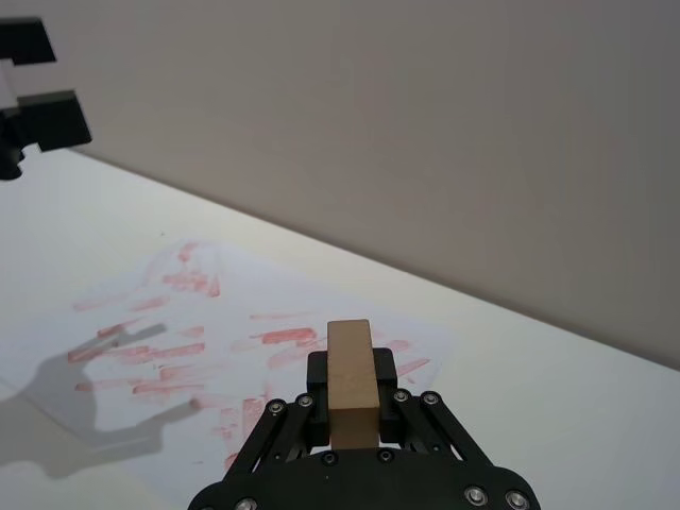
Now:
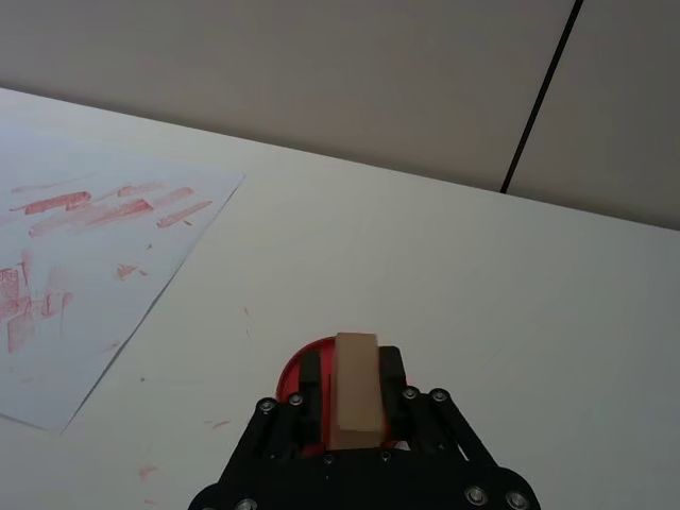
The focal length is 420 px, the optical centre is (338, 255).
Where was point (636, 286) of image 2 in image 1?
out of view
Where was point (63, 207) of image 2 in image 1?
[294, 342]
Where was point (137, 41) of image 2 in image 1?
[369, 203]
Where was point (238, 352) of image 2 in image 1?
out of view
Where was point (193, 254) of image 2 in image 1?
hidden
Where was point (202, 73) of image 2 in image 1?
[421, 235]
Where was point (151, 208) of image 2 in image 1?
hidden
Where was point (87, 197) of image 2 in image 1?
[313, 334]
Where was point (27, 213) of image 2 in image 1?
[264, 342]
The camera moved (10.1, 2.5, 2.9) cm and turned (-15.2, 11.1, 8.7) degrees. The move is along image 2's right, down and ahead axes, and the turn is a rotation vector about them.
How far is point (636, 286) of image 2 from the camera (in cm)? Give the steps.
Same point in image 1: out of view, so can't triangulate
Estimated depth ≈ 26.2 cm
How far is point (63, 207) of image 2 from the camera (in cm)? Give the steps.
Same point in image 1: (294, 342)
Lens distortion: small
Without the rotation = (294, 342) rotated by (15.2, -11.1, -8.7) degrees = (216, 243)
Parallax in x = 216 - 63 = 153 px
Pixels from centre = 216 - 338 = -122 px
Depth = (focal length * move right - pixels from centre * move ahead) / parallax = (420 * 10.1 - (-122) * 2.9) / 153 = (4242 - (-353.8)) / 153 = 4595.8 / 153 = 30.0 cm
